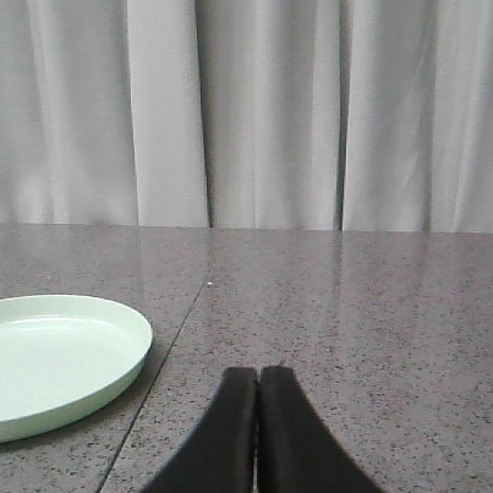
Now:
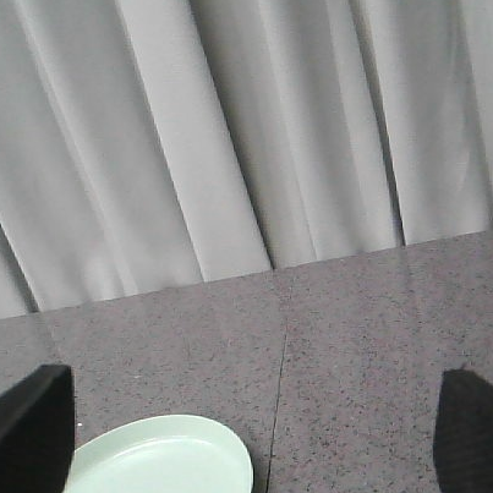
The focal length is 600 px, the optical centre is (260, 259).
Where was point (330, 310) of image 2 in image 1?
[259, 261]
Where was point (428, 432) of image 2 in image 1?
[332, 347]
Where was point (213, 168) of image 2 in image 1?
[174, 114]
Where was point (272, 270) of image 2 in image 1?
[209, 228]
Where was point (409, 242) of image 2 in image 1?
[346, 229]
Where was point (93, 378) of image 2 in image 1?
[2, 271]
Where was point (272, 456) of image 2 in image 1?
[173, 345]
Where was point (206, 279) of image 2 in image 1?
[141, 223]
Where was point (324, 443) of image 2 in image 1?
[228, 343]
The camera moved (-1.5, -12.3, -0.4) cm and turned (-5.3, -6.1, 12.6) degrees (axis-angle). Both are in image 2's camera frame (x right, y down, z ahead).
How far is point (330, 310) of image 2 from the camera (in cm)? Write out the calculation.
Same point in image 1: (259, 261)
Lens distortion: small
Corrected for the turn = (259, 261) rotated by (5.3, 6.1, -12.6) degrees = (317, 199)
Parallax in y = 199 - 310 = -111 px
Pixels from centre = 199 - 259 = -60 px
Depth = (focal length × move down - pixels from centre × move ahead) / parallax = (600 × (-12.3) - (-60) × (-0.4)) / (-111) = (-7380 - 24) / (-111) = -7404 / (-111) = 66.7 cm
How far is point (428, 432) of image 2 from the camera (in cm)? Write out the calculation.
Same point in image 1: (332, 347)
Lens distortion: small
Corrected for the turn = (332, 347) rotated by (5.3, 6.1, -12.6) degrees = (408, 267)
Parallax in y = 267 - 432 = -165 px
Pixels from centre = 267 - 259 = 8 px
Depth = (focal length × move down - pixels from centre × move ahead) / parallax = (600 × (-12.3) - 8 × (-0.4)) / (-165) = (-7380 - (-3.2)) / (-165) = -7376.8 / (-165) = 44.7 cm
